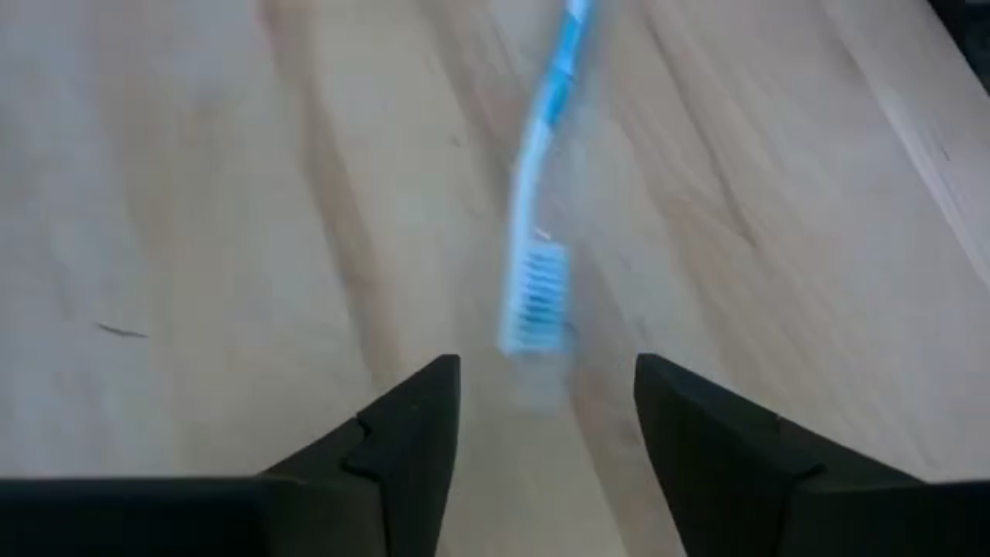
The forward distance from the fingertips along the tool axis to the blue toothbrush is 3 cm.
